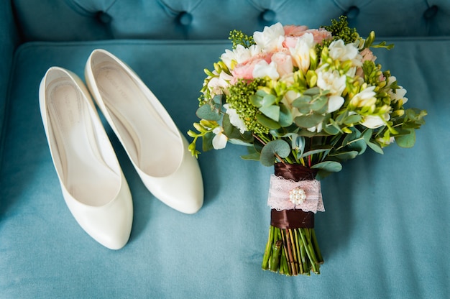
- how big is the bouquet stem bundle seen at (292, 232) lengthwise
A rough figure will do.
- Maybe 5 inches.
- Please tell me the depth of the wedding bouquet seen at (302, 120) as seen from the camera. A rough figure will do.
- Maybe 25 inches.
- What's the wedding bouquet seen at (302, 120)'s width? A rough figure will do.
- Best guess: 11 inches.
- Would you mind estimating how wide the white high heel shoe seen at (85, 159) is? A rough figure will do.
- My estimate is 3 inches.
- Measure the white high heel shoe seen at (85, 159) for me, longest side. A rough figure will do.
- I'd put the white high heel shoe seen at (85, 159) at 10 inches.
